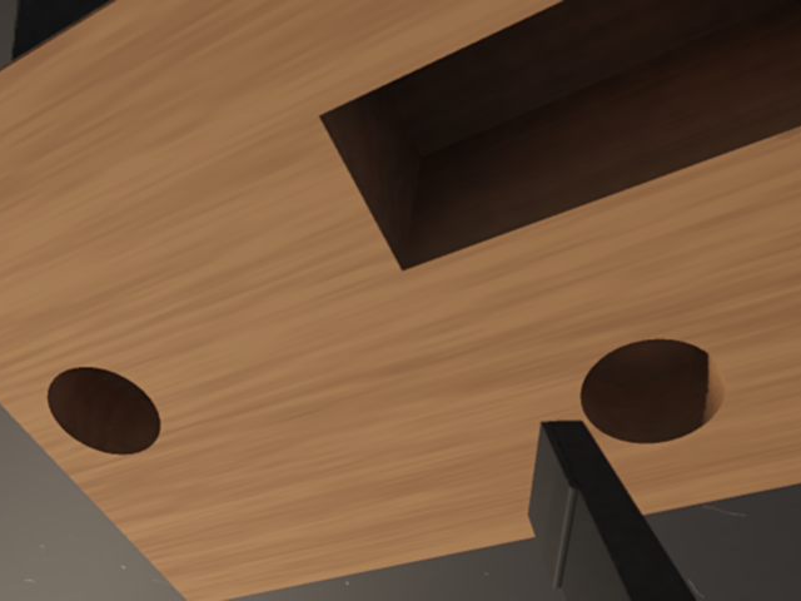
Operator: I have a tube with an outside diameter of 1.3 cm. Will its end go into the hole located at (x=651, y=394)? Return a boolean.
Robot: True
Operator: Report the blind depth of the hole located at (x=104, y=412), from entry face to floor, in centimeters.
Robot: 1.9 cm
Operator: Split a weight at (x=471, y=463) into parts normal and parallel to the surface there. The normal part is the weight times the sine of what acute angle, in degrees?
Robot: 90°
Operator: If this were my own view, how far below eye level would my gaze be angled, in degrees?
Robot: 56°
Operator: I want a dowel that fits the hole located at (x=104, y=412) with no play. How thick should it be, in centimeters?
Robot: 2.7 cm
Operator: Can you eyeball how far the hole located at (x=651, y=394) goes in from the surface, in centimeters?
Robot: 1.8 cm
